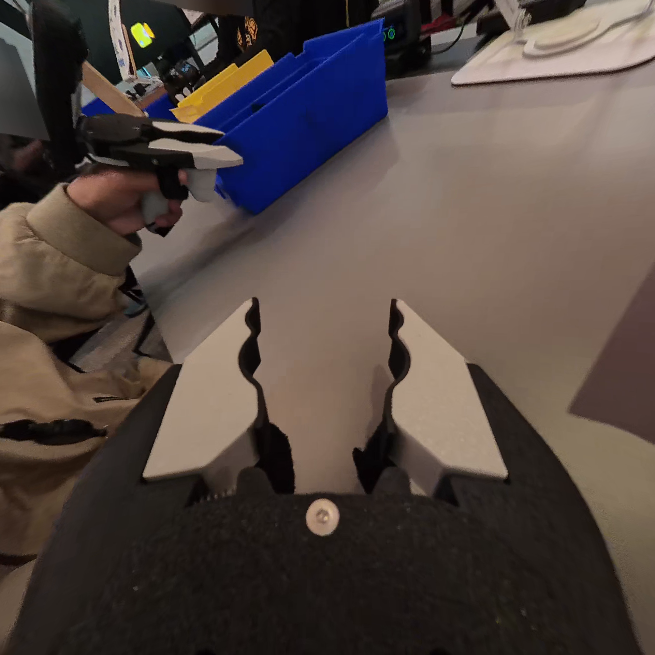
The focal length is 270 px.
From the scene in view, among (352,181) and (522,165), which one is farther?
(352,181)

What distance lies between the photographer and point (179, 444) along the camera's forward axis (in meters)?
0.066

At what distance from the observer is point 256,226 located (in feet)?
1.288

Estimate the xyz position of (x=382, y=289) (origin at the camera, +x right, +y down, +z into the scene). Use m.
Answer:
(0.047, -0.033, 0.236)

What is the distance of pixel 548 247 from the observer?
0.198 metres

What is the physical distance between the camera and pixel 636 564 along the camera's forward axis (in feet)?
0.350

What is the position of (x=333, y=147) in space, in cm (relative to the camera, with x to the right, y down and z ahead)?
(0.8, -26.6, 40.5)

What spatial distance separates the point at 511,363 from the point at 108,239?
419mm

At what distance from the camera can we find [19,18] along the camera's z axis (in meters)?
1.430

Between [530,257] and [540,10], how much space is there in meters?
0.466

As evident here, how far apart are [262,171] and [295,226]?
0.091 meters

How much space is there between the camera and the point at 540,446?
65mm

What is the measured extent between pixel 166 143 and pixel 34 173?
1745 mm

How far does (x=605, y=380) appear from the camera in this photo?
14.3cm

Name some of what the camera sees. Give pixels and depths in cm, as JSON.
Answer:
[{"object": "beige sleeve", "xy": [63, 248], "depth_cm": 30.8}, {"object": "yellow bin", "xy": [227, 85], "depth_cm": 76.3}]

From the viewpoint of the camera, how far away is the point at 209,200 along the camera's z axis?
13.11 inches

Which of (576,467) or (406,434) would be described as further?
(576,467)

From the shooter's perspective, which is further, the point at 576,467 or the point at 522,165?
the point at 522,165
